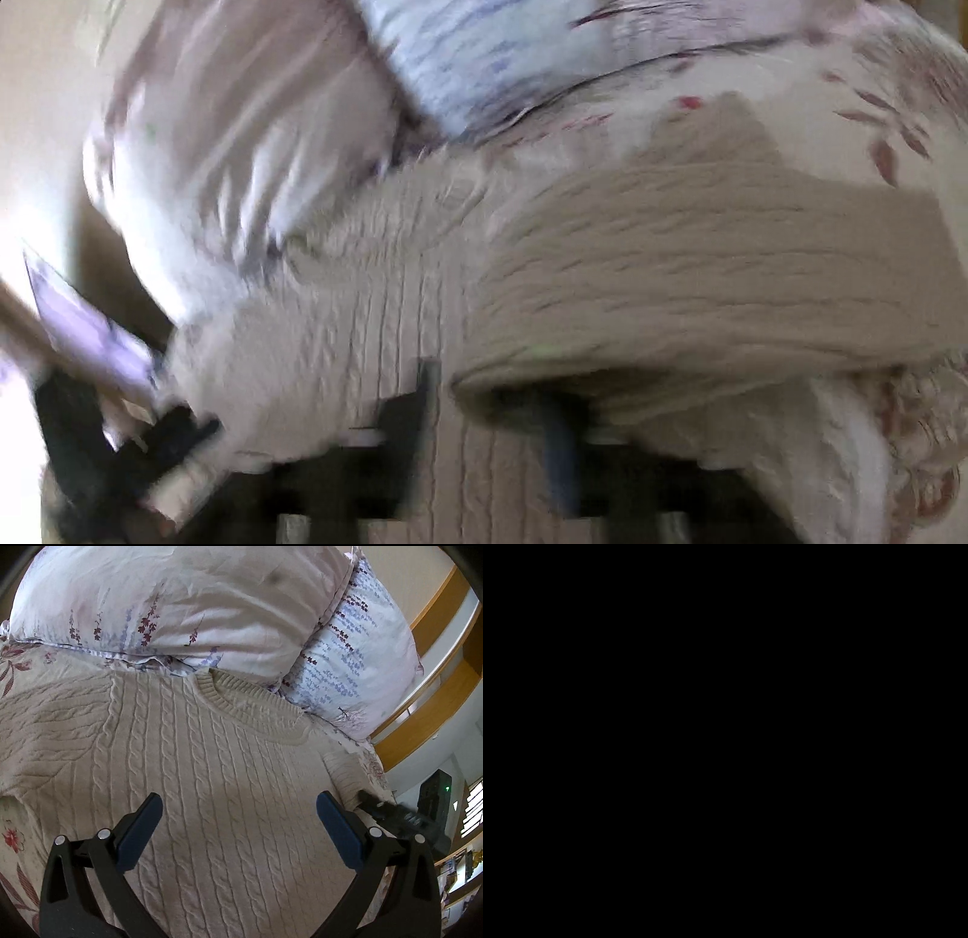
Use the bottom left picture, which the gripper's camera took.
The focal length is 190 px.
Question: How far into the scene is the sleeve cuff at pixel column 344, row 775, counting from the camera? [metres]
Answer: 0.246 metres

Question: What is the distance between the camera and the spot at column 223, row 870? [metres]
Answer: 0.108 metres

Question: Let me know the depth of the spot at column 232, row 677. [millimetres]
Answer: 223 millimetres

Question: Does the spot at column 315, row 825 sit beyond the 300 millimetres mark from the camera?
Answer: No

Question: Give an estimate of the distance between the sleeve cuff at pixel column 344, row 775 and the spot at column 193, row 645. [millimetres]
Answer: 269 millimetres

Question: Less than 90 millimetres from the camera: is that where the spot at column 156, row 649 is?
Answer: No

